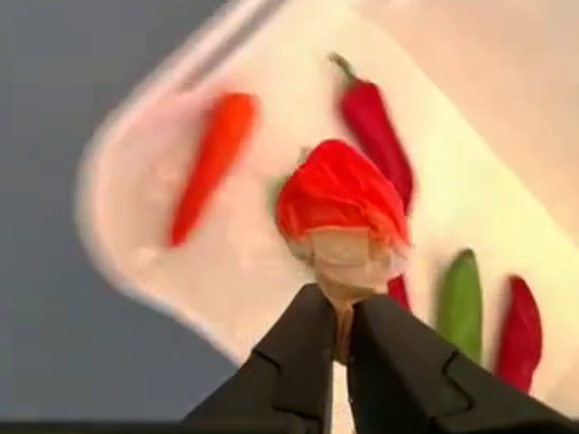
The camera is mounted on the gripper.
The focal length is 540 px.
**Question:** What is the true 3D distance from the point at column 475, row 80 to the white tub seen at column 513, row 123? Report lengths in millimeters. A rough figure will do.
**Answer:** About 23 millimeters.

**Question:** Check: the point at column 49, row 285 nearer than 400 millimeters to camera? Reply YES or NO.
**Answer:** YES.

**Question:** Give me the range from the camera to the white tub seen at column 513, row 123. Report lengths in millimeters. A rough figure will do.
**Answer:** About 216 millimeters.

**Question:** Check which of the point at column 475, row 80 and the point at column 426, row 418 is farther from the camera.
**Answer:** The point at column 475, row 80.

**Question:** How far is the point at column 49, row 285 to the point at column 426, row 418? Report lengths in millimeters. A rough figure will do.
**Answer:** About 153 millimeters.

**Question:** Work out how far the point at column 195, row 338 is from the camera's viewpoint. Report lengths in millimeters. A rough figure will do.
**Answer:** About 192 millimeters.

